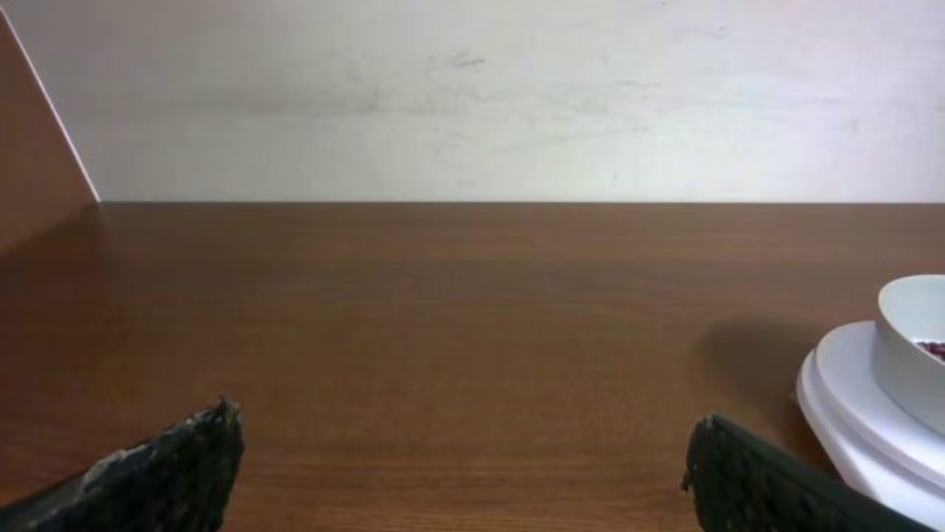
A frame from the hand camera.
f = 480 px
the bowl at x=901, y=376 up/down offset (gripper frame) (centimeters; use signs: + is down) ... 9.1
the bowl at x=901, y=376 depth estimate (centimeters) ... 25.3
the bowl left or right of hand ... right
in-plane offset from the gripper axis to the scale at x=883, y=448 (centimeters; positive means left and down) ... [-21.7, 12.4]
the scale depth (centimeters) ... 25.0
